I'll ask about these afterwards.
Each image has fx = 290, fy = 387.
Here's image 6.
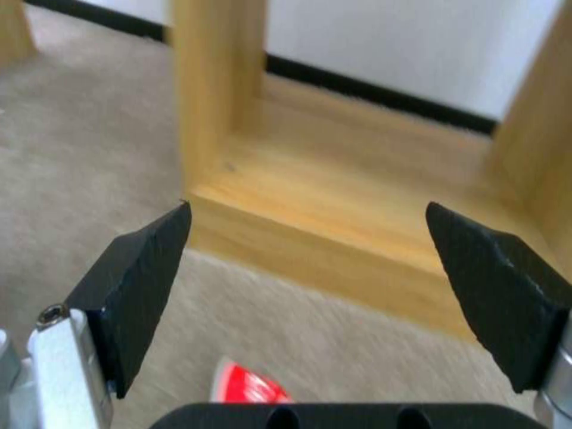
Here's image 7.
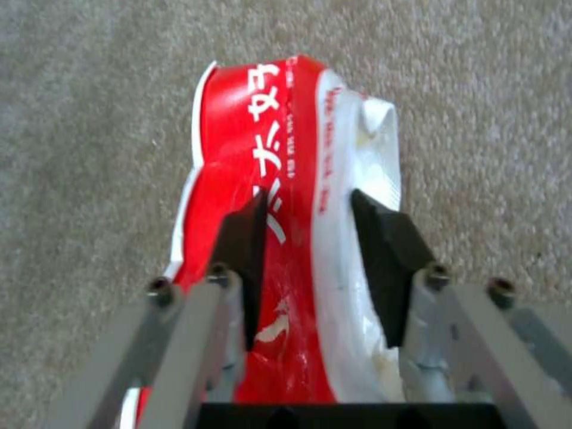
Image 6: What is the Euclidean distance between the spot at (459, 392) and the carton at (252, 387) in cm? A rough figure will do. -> 34
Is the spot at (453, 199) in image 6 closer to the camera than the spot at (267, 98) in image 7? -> No
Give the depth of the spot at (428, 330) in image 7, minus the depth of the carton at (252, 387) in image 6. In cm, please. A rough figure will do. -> -28
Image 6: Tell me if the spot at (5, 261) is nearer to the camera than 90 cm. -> Yes
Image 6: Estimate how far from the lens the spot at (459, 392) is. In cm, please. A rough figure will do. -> 46
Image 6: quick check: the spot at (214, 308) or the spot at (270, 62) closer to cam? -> spot at (214, 308)
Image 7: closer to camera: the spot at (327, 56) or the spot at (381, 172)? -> spot at (381, 172)
